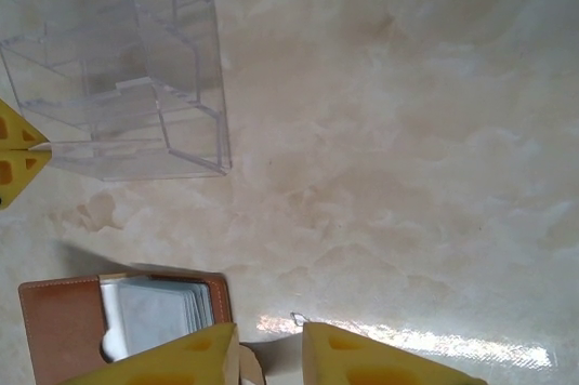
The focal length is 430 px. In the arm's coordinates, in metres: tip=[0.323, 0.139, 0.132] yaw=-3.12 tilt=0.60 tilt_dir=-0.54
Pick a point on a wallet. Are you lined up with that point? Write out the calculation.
Wallet: at (63, 309)
Going straight down, the gripper lands at: (399, 223)
Offset right in the picture: about -0.217 m
Offset up in the picture: about -0.079 m
Picture right, in the arm's axes = (cos(yaw), sin(yaw)) = (cos(-3.12), sin(-3.12)) = (-1.000, -0.022)
Picture up, in the arm's axes = (-sin(yaw), cos(yaw)) = (0.022, -1.000)
Move = offset right * picture right + offset up * picture up = -0.217 * (-1.000, -0.022) + (-0.079) * (0.022, -1.000) = (0.215, 0.084) m
New position = tip + move = (0.323, 0.139) + (0.215, 0.084) = (0.538, 0.223) m
Length of the move = sqrt(0.215^2 + 0.084^2) = 0.231 m
Lined up (within 0.02 m)? 0.231 >= 0.02, so no
